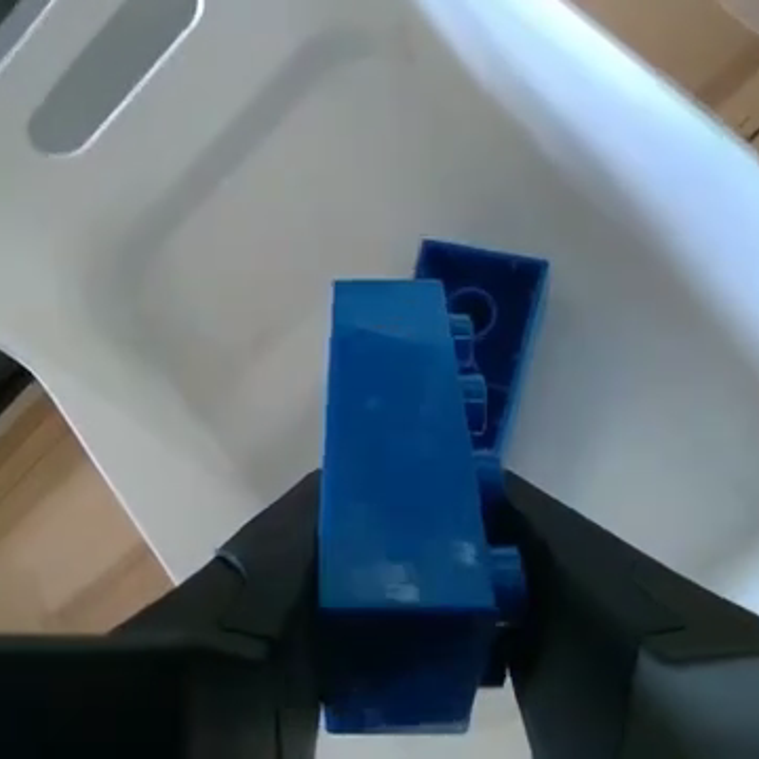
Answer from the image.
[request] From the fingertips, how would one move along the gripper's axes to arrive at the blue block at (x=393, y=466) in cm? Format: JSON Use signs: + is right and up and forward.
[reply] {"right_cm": -0.5, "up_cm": 1.5, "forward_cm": -1.6}
